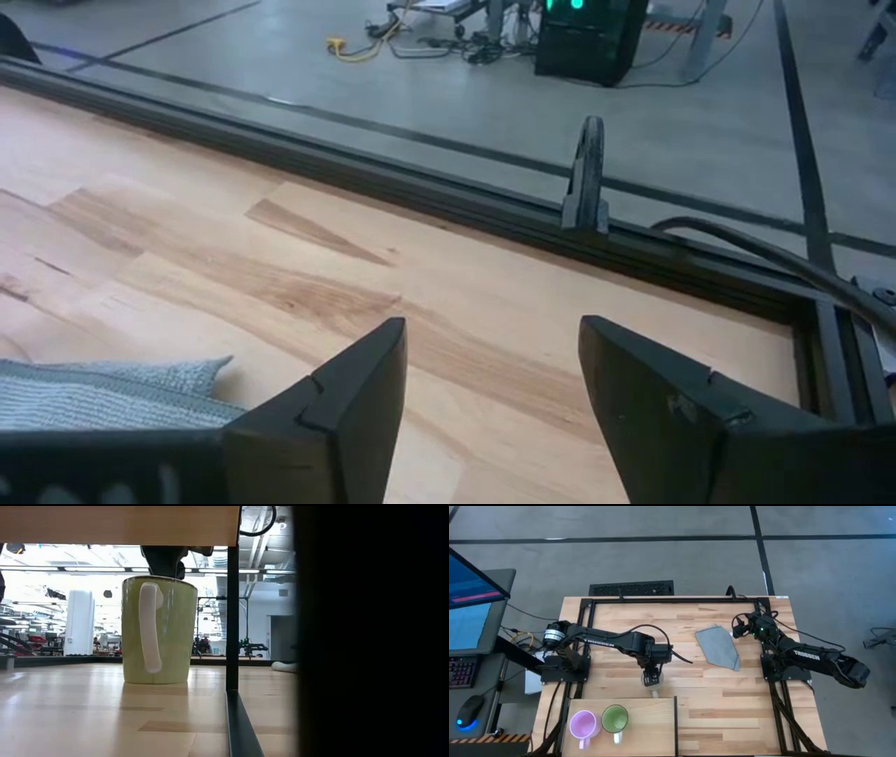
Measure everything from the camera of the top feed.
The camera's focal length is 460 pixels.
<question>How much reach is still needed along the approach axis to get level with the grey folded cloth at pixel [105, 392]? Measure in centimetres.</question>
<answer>Close to 4.5 cm.</answer>
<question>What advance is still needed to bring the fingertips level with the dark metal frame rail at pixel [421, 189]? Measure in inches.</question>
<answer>About 6.9 in.</answer>
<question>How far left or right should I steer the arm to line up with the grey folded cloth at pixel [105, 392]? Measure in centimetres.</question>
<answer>That's 14.0 cm left.</answer>
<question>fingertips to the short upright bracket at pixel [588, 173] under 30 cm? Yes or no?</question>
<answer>yes</answer>
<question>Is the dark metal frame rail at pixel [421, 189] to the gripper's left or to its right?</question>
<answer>Left.</answer>
